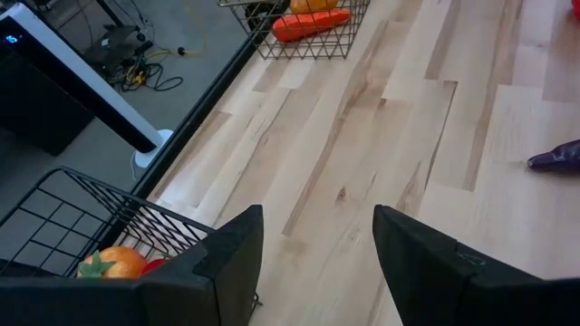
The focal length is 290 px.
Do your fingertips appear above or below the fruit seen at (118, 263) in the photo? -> above
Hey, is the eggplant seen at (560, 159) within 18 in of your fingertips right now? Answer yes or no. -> yes
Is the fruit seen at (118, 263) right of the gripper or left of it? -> left
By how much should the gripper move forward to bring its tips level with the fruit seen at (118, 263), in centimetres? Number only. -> 15.9
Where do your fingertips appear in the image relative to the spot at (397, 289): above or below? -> above
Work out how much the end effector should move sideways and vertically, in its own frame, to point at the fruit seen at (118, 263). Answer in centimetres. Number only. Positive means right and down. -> (-19.7, 14.9)
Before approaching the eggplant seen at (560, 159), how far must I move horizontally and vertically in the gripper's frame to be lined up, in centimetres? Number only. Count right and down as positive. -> (23.7, 3.1)
